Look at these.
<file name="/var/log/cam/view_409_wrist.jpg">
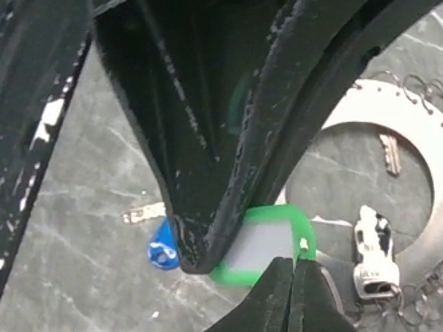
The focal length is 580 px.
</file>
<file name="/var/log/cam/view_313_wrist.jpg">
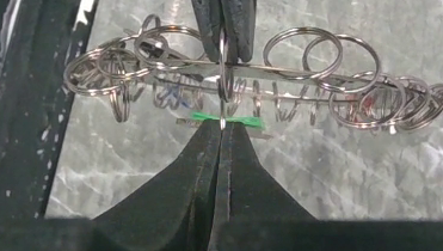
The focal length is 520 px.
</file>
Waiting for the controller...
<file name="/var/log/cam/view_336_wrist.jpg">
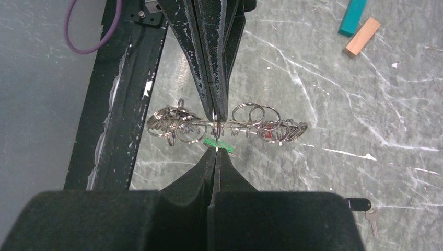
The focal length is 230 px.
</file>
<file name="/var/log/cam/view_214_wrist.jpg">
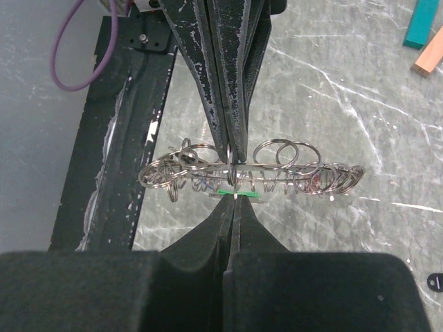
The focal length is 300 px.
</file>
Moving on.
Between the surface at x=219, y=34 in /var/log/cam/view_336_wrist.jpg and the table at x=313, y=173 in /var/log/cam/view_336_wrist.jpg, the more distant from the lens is the table at x=313, y=173 in /var/log/cam/view_336_wrist.jpg.
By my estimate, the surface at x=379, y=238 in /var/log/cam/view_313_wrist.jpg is 0.033 m from the camera.
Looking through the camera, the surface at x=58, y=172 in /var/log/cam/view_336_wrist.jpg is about 0.420 m away.
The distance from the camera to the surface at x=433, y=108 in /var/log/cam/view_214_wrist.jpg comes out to 0.376 m.
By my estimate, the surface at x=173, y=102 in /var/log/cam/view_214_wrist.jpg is 0.445 m from the camera.
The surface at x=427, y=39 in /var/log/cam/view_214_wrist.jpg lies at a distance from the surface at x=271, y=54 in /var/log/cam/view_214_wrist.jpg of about 0.209 m.
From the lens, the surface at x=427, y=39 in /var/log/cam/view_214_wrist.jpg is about 0.378 m away.
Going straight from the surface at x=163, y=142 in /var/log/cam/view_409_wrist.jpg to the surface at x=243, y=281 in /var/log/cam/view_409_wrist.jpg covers 0.046 m.
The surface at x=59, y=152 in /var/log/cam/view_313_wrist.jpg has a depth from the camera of 0.432 m.
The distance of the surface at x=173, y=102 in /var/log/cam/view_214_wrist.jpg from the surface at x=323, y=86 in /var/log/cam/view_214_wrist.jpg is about 0.215 m.
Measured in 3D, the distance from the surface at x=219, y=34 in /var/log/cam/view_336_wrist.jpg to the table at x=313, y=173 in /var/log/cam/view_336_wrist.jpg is 0.364 m.
